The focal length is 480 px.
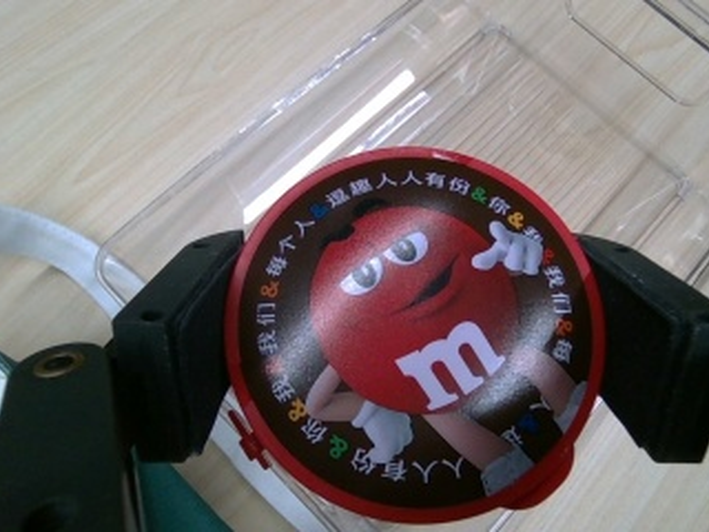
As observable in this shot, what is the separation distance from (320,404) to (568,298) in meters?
0.040

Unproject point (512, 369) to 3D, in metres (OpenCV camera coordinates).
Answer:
(0.023, 0.015, 0.068)

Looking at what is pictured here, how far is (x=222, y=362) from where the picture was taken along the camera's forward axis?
82 mm

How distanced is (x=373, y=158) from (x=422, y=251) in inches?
0.67

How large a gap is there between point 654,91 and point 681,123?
0.025m

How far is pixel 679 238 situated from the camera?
0.258m

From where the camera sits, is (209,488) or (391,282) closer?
(391,282)

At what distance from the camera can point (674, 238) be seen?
258mm

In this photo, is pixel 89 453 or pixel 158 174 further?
pixel 158 174

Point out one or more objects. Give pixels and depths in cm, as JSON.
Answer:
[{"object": "candy tin", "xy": [413, 333], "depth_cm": 6.9}]

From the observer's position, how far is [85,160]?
0.867 ft

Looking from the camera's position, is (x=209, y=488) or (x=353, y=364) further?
(x=209, y=488)

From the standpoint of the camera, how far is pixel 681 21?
29.8 cm

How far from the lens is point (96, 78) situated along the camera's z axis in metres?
0.278

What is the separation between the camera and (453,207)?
73 millimetres

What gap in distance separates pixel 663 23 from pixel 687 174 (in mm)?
106

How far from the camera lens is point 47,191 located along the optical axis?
0.850ft

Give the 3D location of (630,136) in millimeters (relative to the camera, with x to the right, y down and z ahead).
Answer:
(162, -76, 274)
